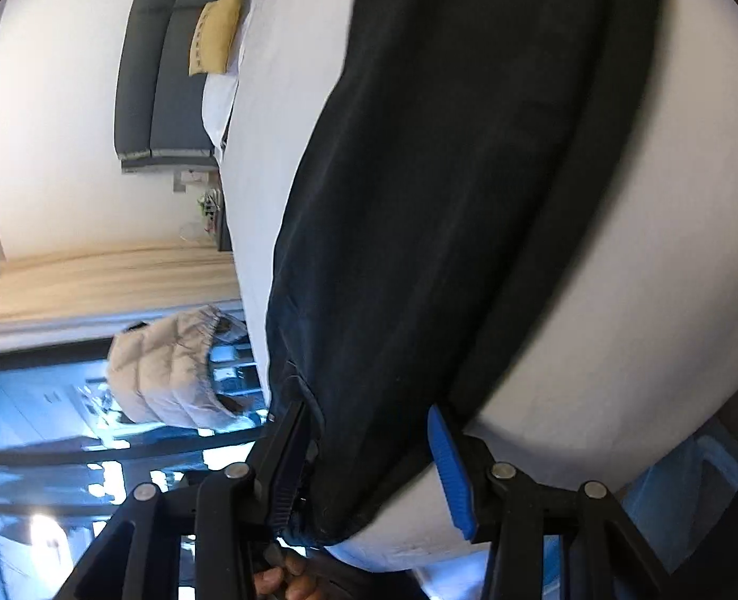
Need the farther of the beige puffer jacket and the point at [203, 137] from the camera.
the point at [203, 137]
